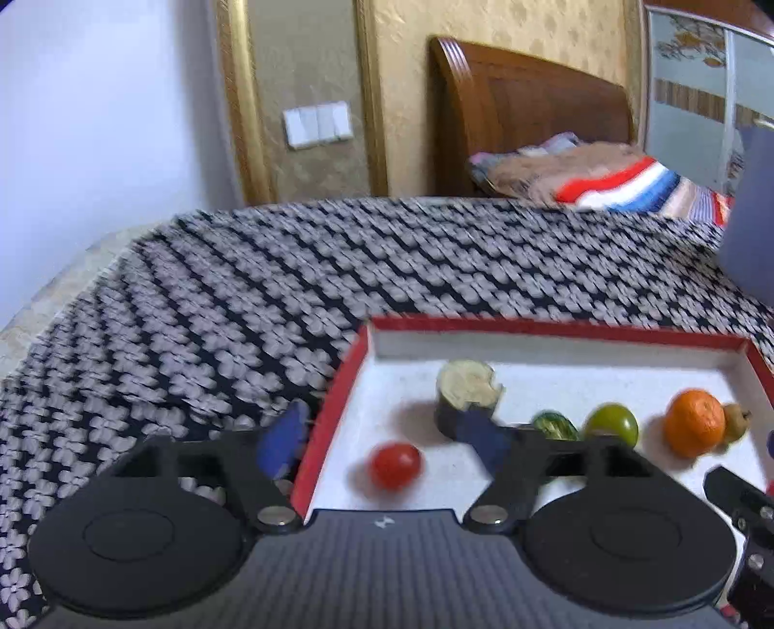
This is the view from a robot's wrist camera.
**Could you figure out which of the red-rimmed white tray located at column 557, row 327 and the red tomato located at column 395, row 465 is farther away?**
the red-rimmed white tray

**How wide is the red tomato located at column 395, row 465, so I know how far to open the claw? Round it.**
3 centimetres

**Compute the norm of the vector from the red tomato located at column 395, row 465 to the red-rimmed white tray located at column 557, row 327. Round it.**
13 centimetres

